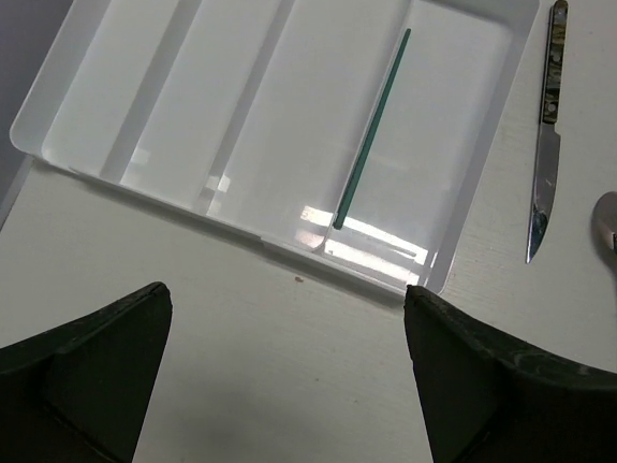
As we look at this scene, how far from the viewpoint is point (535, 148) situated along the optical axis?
358 mm

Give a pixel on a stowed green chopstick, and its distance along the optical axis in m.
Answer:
(372,129), 0.360 m

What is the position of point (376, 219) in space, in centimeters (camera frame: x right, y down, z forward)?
(5.5, -0.9, 34.6)

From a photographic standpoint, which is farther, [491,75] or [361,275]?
[491,75]

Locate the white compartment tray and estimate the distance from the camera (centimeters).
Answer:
[179,80], 36.8 centimeters

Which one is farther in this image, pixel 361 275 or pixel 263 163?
pixel 263 163

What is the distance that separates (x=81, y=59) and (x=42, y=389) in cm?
37.6

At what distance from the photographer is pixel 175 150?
1.166ft

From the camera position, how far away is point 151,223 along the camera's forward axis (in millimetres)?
348

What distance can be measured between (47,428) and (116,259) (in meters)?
0.287

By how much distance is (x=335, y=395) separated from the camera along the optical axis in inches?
12.68

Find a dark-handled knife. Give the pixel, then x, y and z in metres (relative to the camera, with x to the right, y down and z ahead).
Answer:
[544,145], at (0.198, -0.072, 0.357)

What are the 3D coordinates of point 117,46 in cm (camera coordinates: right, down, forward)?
(-17.0, -16.4, 37.4)

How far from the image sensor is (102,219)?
1.144 ft

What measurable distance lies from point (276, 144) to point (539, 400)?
1.037 ft

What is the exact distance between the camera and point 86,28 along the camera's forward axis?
363mm

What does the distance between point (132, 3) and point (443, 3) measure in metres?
0.279

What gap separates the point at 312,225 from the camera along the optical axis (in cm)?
34.5

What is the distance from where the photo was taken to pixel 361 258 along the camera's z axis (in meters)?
0.340
